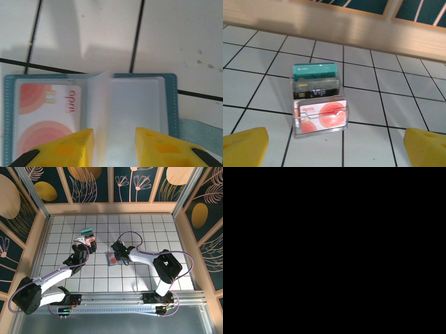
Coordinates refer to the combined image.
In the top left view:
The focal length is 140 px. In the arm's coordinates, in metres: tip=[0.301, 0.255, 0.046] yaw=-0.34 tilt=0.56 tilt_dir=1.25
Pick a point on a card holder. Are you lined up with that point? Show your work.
Card holder: pixel (171, 104)
Going straight down, the gripper lands at: (114, 127)
Gap right in the image ~ 0.052 m
Gap up in the image ~ 0.019 m
Image right, in the arm's axes = (cos(yaw), sin(yaw)) = (cos(-0.34), sin(-0.34)) = (0.943, -0.333)
Image up, in the arm's axes = (-sin(yaw), cos(yaw)) = (0.333, 0.943)
Move = gap right * image right + gap up * image up = 0.052 * (0.943, -0.333) + 0.019 * (0.333, 0.943) = (0.055, 0.001) m
Goal = tip + move = (0.301, 0.255) + (0.055, 0.001) = (0.356, 0.256) m
Length of the move = sqrt(0.055**2 + 0.001**2) = 0.055 m
Lined up (within 0.02 m)? 0.055 >= 0.02, so no
